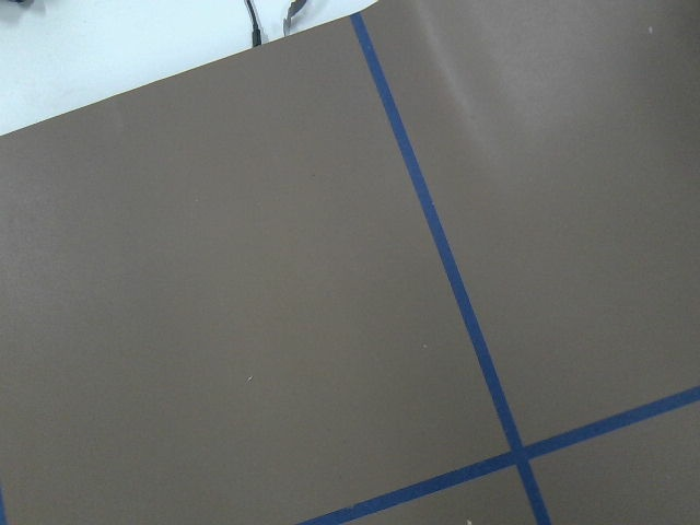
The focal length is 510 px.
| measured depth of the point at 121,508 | 15.7 in |
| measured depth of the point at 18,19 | 23.9 in |
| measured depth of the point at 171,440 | 16.0 in |
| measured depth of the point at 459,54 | 17.8 in |
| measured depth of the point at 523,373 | 15.7 in |
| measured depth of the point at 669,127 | 16.8 in |
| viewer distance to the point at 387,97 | 17.6 in |
